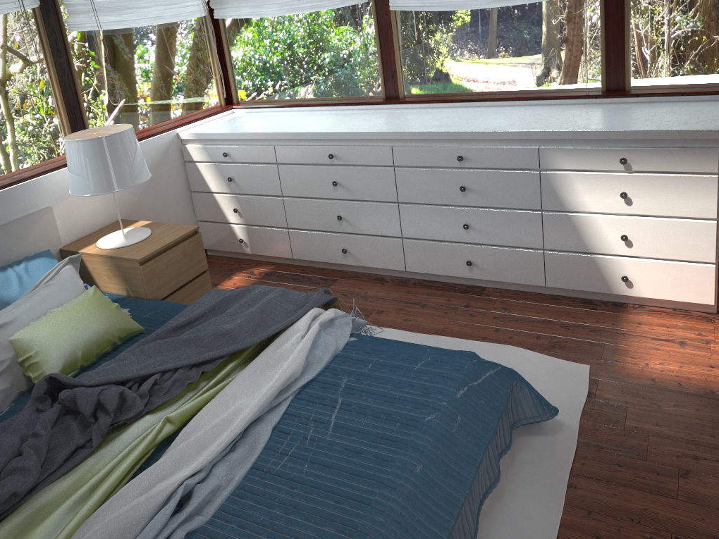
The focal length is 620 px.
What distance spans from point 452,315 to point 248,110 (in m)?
2.18

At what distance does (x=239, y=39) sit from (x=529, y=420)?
325cm

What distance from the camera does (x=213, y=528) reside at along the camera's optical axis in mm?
1785

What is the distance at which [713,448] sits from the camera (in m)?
2.21

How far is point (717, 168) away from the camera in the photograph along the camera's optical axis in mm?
2589

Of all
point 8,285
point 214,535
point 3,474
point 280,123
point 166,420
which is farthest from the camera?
point 280,123

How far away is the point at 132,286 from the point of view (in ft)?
10.2

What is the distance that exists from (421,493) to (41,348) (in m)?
1.56

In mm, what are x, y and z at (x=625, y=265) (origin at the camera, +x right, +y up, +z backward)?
(1264, 23, -2967)

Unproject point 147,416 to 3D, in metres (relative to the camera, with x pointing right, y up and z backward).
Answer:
(-0.69, -0.47, -2.13)

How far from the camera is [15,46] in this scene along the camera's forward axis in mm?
3043

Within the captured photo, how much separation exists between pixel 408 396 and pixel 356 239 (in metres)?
1.59

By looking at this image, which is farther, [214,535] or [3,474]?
[3,474]

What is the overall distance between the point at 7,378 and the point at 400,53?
8.88 feet

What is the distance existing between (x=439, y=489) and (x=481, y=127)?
1821mm

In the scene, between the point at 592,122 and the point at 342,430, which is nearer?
the point at 342,430

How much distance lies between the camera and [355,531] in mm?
1715

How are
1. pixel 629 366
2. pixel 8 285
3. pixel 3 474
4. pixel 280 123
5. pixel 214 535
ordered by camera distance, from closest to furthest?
pixel 214 535 → pixel 3 474 → pixel 629 366 → pixel 8 285 → pixel 280 123

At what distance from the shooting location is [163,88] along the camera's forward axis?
13.0 feet

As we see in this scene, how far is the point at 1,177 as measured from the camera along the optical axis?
3.11 metres

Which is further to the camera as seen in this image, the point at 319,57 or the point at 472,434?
the point at 319,57

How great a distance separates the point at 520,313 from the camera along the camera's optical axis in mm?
3128

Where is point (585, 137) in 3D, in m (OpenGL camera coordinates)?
(1.04, 0.60, -2.77)
